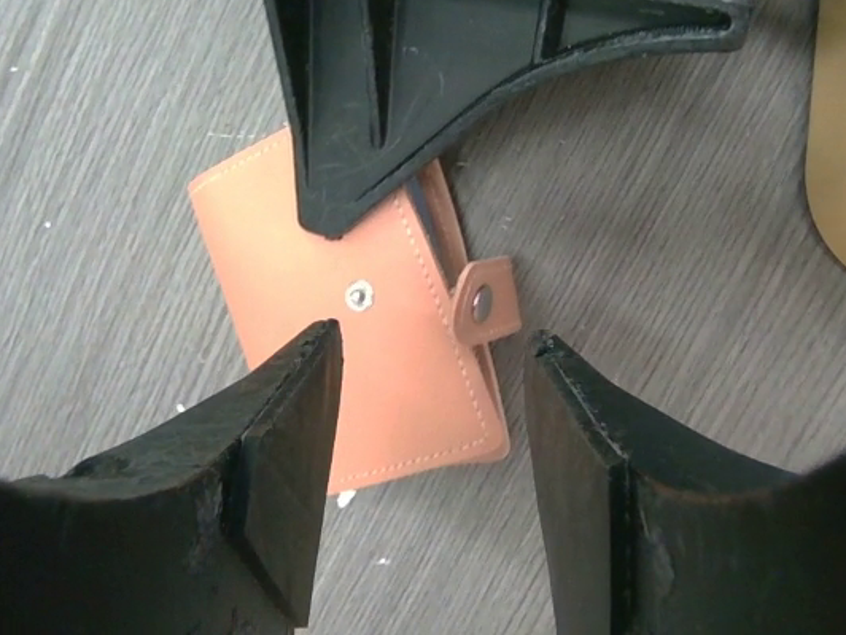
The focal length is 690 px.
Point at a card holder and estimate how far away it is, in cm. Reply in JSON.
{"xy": [420, 301], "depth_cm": 19.2}
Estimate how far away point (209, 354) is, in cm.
23.3
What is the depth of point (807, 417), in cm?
21.5
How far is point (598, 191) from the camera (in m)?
0.21
